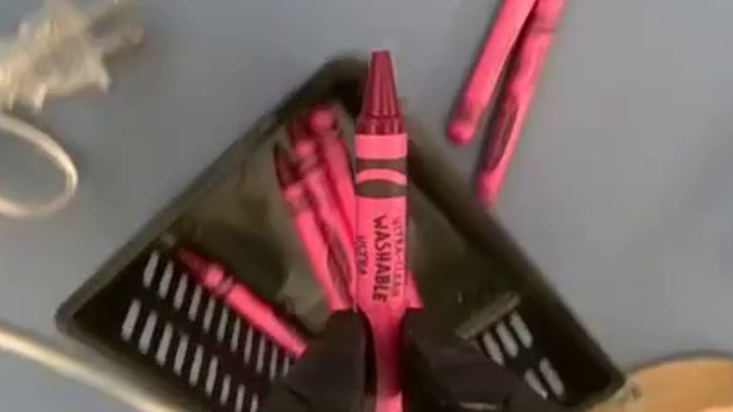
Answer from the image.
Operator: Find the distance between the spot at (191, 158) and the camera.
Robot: 19.8cm.
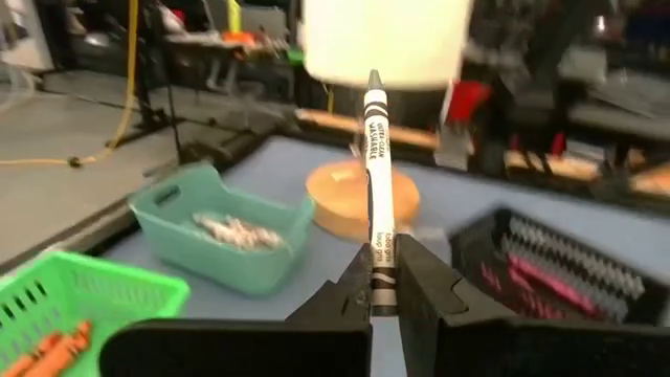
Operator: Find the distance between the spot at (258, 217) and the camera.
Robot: 36.7cm.
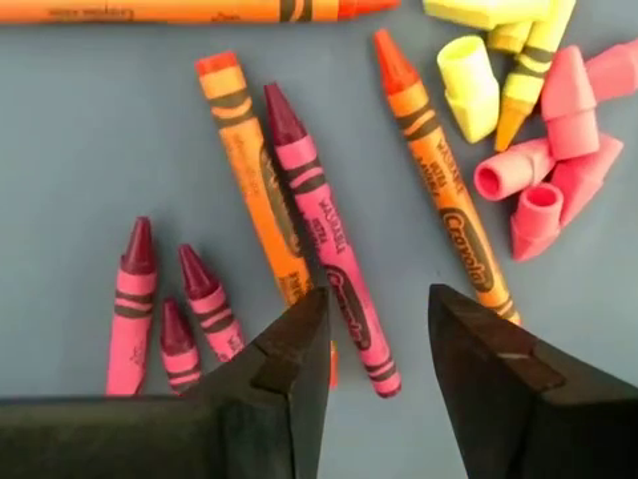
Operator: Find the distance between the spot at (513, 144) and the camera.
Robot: 10.9cm.
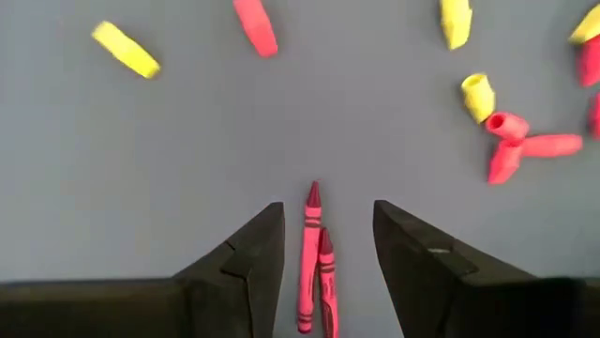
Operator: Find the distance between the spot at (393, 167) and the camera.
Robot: 16.4cm.
